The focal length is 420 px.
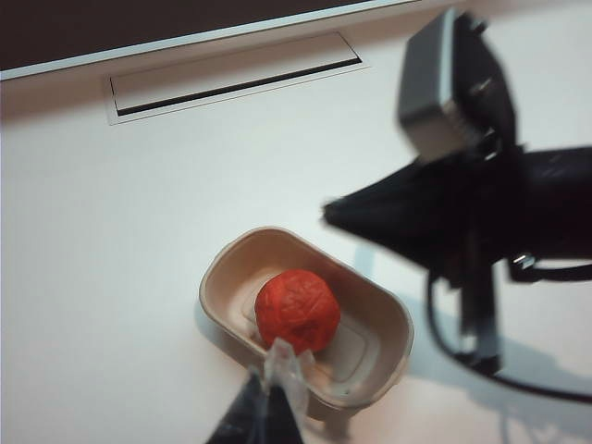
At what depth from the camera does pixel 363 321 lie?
400mm

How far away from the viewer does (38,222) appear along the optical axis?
474 millimetres

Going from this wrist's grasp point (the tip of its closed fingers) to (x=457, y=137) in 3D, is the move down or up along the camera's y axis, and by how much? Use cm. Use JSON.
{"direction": "up", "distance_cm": 7.5}

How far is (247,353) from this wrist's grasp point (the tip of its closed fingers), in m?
0.31

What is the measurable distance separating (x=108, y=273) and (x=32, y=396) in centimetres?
12.7

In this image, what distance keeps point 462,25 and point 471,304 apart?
0.12 m

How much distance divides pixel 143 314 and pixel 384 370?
23.3 cm

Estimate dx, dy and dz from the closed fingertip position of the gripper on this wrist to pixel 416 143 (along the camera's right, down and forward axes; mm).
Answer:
(62, -75, 100)

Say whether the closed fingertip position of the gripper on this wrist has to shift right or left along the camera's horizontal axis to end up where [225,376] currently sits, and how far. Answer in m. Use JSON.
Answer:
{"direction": "left", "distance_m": 0.061}

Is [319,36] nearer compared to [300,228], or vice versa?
[300,228]

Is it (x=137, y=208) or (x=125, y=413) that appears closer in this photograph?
(x=125, y=413)

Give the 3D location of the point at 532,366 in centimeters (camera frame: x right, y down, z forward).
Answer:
(20.9, 13.1, 38.6)

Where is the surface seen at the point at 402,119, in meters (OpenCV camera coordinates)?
(0.043, -0.045, 0.184)

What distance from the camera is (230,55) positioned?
0.67m

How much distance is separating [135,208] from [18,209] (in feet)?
0.44

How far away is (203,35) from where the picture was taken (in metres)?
0.68

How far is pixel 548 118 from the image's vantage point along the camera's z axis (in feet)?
1.94

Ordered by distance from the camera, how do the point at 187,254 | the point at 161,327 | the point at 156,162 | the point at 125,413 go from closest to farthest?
1. the point at 125,413
2. the point at 161,327
3. the point at 187,254
4. the point at 156,162

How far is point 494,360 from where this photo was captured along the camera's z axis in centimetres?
18.4

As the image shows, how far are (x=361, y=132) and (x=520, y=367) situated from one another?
335 millimetres

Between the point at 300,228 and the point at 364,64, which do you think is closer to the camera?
the point at 300,228

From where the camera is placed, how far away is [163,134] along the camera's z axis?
0.56 m

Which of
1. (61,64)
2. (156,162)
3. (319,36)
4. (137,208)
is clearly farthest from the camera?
(319,36)

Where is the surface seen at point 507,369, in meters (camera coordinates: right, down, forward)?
(0.185, 0.133, 0.385)

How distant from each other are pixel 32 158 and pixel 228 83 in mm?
278

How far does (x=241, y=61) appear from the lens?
66.0 cm

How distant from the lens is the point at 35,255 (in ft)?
1.47
